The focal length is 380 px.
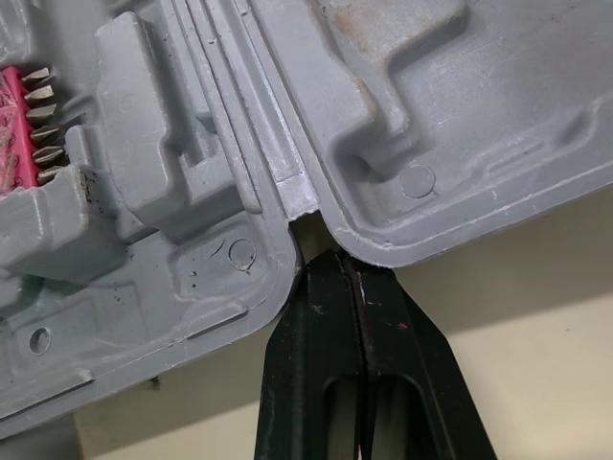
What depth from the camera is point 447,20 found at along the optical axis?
89 mm

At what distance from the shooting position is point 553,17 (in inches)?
3.36

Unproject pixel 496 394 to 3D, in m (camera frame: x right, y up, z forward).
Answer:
(0.046, -0.040, 0.091)

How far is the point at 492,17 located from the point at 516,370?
0.09 metres

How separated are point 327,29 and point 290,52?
0.01m

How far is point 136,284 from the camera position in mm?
107

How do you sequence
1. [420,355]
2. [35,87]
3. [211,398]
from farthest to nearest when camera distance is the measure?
[35,87], [211,398], [420,355]

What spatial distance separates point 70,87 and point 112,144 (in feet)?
0.14

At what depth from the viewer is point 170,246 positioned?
0.348ft

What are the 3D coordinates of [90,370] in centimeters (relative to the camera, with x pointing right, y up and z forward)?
(-5.7, -3.6, 9.6)

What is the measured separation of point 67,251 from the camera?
0.10 meters

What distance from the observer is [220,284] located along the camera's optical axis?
3.94 inches

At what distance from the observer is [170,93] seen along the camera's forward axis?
104 mm

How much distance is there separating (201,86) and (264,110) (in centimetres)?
2.1

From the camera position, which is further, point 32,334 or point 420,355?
point 32,334

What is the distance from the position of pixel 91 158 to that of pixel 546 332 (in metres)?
0.13

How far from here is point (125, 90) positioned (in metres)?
0.10

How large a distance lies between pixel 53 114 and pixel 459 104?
12.5cm

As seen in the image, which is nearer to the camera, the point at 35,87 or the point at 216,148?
the point at 216,148

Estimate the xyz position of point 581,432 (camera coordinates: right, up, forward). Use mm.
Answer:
(63, -47, 86)

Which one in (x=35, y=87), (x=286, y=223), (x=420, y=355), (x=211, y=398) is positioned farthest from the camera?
(x=35, y=87)

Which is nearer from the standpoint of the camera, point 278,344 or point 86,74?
point 278,344

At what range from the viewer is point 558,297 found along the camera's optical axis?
9.1 cm
